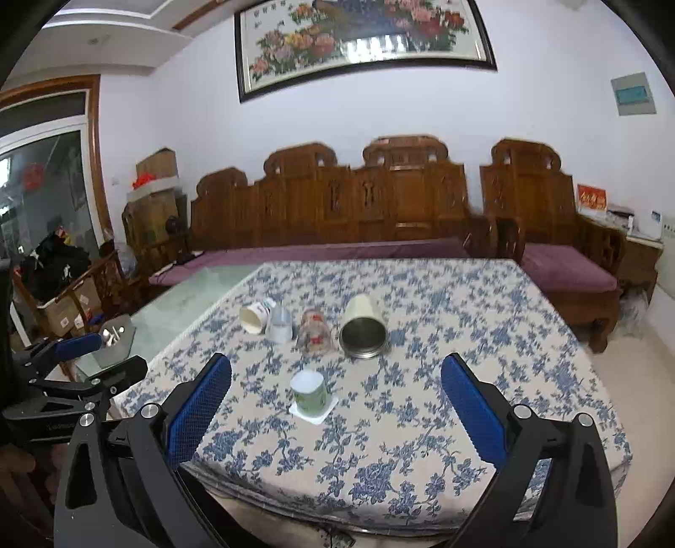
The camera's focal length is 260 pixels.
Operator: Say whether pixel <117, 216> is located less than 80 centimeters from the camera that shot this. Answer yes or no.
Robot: No.
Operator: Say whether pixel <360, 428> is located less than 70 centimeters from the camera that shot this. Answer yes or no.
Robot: Yes.
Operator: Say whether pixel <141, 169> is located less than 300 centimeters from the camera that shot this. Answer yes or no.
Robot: Yes.
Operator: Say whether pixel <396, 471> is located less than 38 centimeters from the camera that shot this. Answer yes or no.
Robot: Yes.
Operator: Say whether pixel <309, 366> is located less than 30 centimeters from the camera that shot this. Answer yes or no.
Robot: No.
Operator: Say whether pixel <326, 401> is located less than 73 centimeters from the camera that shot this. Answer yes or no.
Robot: Yes.
